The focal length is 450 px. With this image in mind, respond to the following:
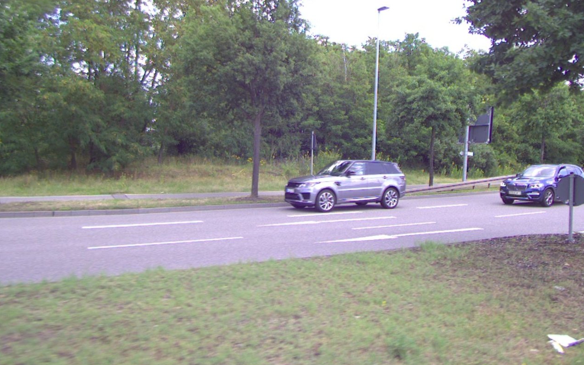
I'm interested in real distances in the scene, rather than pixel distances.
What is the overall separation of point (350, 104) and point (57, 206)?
22792 millimetres

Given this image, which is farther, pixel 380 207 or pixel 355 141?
pixel 355 141

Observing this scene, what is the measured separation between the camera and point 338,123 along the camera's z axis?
32.4 metres

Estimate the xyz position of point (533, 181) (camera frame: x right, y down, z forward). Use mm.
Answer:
(10015, -40, 18742)

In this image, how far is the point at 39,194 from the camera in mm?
17900

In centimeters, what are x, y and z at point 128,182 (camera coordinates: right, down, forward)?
(-767, 1, 2147)

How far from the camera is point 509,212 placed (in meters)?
15.1

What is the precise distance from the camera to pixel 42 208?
556 inches

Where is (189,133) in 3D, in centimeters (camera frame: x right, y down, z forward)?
(-884, -409, 3926)

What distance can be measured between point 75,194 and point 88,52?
22.6 ft

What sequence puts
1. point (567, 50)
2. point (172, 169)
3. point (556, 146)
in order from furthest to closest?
point (556, 146), point (172, 169), point (567, 50)

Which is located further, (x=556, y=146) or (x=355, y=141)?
(x=556, y=146)

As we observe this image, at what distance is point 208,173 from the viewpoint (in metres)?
27.0

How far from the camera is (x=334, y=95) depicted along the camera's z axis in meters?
32.0

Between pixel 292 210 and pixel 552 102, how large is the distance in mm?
23755

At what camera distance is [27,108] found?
22.4 m

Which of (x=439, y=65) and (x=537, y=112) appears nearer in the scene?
(x=439, y=65)

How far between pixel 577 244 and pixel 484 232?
234 centimetres

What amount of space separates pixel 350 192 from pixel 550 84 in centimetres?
816

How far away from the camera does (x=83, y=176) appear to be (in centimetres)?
2307

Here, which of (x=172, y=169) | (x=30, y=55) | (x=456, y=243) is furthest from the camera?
(x=172, y=169)

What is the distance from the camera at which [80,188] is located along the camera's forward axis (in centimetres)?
1983

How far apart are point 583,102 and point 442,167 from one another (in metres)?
19.3
